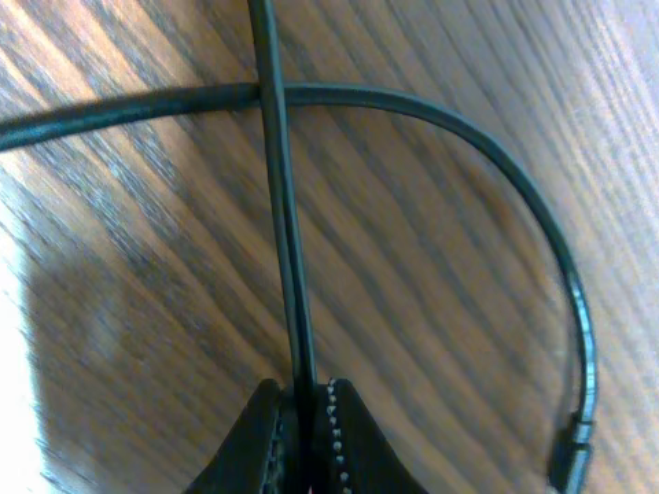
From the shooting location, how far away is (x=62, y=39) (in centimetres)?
7.5

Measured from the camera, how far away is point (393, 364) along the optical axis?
0.113 m

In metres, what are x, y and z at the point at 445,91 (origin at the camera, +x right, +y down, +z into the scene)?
(0.028, -0.038, 0.109)

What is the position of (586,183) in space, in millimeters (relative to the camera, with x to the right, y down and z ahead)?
(75, -19, 133)

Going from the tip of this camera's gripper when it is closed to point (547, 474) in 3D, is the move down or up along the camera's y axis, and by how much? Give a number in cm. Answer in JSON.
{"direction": "down", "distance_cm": 3.8}

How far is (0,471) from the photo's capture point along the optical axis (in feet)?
0.260

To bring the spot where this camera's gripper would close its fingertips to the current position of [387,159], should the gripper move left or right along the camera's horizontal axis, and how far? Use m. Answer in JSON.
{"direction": "right", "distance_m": 0.019}

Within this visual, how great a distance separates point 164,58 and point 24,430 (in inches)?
2.94

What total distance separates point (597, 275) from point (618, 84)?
0.057 m

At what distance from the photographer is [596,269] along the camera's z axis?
5.52 inches

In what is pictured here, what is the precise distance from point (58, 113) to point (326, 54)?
54 millimetres

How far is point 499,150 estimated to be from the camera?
11.6 centimetres

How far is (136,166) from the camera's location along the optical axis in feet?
0.271

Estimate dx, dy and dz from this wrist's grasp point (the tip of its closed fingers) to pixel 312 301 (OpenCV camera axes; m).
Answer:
(0.002, -0.022, 0.006)

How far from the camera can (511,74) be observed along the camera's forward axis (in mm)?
117

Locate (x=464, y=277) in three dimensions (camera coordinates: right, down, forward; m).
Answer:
(0.035, 0.008, 0.119)

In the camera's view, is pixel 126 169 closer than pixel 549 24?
Yes

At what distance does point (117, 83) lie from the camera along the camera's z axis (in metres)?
0.079

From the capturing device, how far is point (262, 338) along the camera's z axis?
98mm

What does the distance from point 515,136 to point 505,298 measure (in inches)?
1.73

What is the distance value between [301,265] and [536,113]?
7.8cm

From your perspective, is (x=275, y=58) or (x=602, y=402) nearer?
(x=275, y=58)

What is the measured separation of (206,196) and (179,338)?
0.029m

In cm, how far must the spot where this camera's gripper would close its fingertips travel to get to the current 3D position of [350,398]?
1.6

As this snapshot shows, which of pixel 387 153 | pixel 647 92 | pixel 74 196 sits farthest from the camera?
pixel 647 92

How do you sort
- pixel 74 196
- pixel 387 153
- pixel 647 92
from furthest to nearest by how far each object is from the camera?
pixel 647 92, pixel 387 153, pixel 74 196

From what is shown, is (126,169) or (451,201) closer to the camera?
(126,169)
